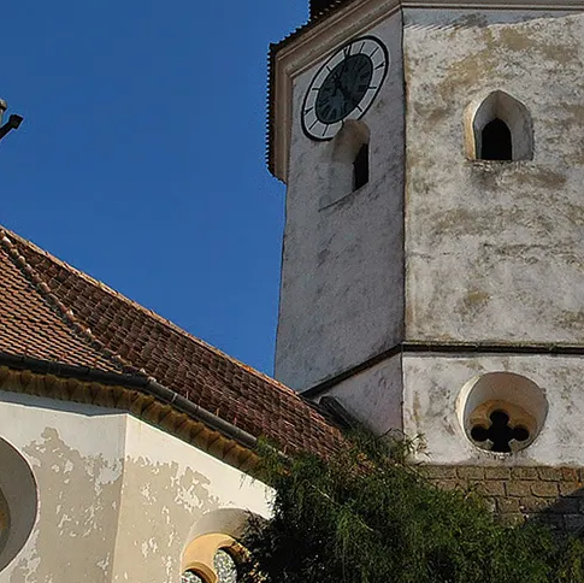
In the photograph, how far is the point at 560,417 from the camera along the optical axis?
16993 millimetres

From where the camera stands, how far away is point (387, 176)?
1894 centimetres

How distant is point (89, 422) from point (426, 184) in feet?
23.4

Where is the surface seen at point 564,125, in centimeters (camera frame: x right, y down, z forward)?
(307, -187, 1894)

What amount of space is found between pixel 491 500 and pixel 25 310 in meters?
5.02

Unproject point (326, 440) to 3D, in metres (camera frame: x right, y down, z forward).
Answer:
(0.33, 1.37, 15.75)

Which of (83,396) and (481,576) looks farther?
(83,396)

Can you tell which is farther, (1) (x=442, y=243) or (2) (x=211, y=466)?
(1) (x=442, y=243)

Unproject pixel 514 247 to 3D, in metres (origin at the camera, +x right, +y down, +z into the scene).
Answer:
(2.39, -0.47, 18.12)

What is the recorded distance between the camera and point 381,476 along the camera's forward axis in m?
10.1

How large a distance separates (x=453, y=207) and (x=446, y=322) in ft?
4.77

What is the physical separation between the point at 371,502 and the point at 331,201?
10.2 meters

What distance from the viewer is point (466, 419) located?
17.2 metres

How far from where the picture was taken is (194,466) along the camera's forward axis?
1284 cm

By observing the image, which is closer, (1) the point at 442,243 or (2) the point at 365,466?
(2) the point at 365,466

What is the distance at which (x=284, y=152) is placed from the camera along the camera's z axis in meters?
21.8

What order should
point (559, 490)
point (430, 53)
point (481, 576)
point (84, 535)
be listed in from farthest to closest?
point (430, 53) → point (559, 490) → point (84, 535) → point (481, 576)

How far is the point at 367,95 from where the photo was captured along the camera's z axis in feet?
65.3

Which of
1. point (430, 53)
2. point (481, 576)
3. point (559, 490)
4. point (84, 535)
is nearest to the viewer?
point (481, 576)

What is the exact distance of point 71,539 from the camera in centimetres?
1184

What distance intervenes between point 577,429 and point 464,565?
300 inches

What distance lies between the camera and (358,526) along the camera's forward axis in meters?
9.54

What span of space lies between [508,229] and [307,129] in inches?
139
